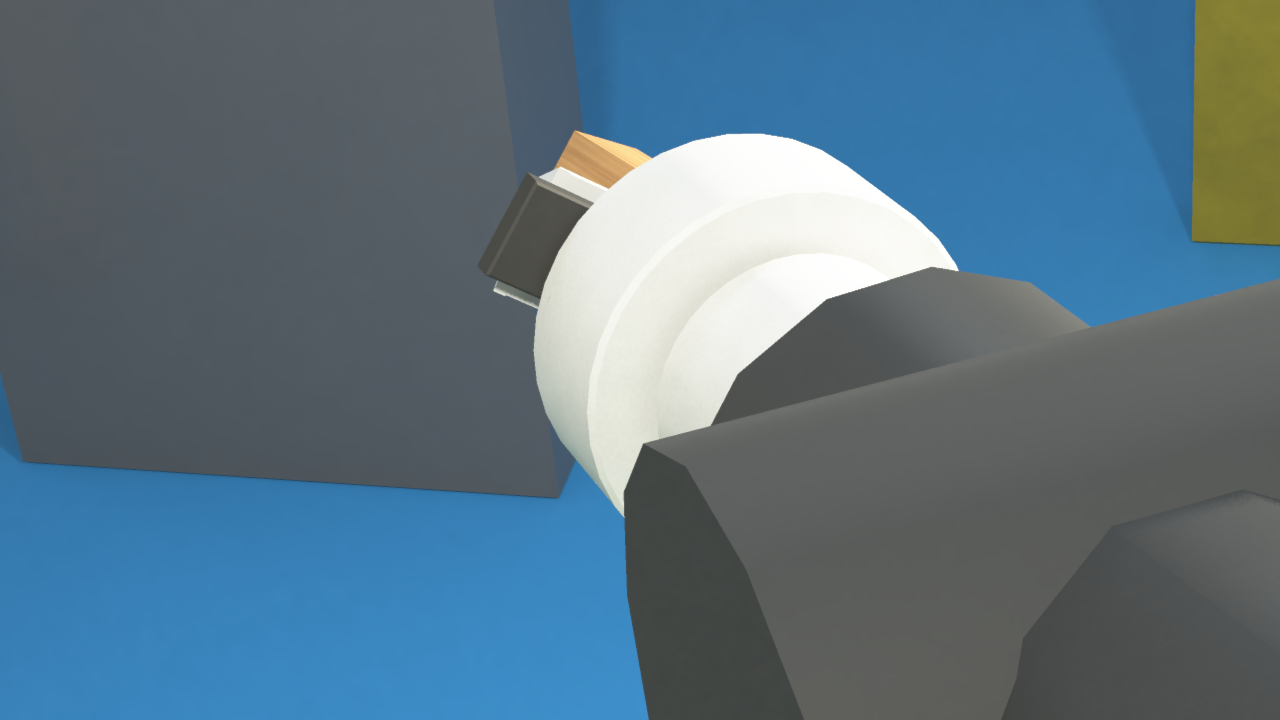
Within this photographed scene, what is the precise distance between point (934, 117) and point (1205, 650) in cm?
237.9

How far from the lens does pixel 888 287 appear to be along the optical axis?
0.44 m

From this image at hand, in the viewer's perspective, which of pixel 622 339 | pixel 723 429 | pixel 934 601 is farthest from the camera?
pixel 622 339

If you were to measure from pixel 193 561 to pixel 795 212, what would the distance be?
5.782 ft

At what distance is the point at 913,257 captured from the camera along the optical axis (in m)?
0.50

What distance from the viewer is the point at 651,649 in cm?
42.1

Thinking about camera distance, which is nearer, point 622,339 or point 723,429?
point 723,429

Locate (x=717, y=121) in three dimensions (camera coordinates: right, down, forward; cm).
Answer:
(7.2, -22.2, 270.6)

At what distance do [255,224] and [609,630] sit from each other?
0.40m

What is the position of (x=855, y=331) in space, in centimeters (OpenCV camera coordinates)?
(3.2, -0.4, 43.0)

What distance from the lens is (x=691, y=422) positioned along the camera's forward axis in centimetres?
47.8

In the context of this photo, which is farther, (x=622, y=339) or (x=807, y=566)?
(x=622, y=339)

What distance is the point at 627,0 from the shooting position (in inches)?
115.50

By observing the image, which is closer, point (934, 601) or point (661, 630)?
point (934, 601)

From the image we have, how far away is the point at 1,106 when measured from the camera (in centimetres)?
214.2

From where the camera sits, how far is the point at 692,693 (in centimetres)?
40.0

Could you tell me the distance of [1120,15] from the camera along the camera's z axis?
110.59 inches

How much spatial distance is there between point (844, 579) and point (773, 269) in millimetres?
143

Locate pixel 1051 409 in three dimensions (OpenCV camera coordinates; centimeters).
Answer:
(5.3, 0.6, 37.2)

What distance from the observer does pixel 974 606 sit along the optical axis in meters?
0.35

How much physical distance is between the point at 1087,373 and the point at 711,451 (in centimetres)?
5.0

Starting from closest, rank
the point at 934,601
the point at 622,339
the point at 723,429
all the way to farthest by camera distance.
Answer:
the point at 934,601 → the point at 723,429 → the point at 622,339

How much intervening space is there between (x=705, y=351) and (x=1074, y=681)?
6.22 inches
